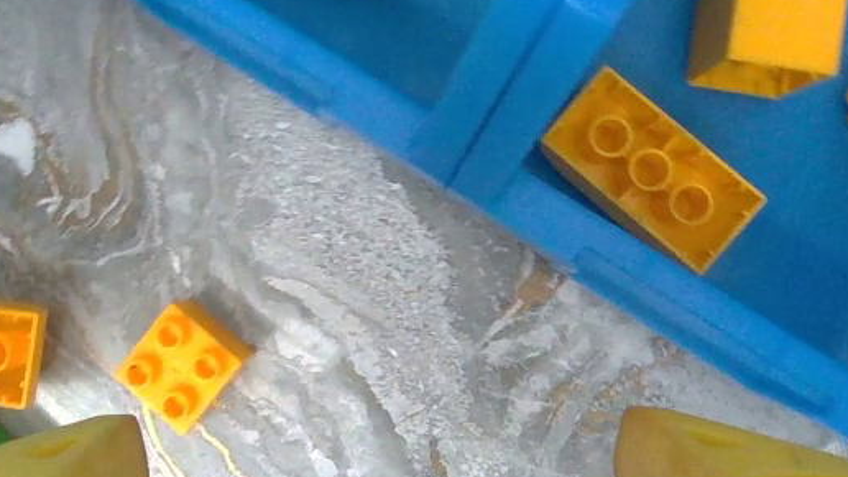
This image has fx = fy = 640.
Input: To push the blue tray at <554, 10> off the nearer of the photo's left and right edges, which side of it do I poke, right or left?
Output: left
Input: Does moving the small orange brick at <183, 364> to the image centre require decreasing its x-coordinate?
Output: no
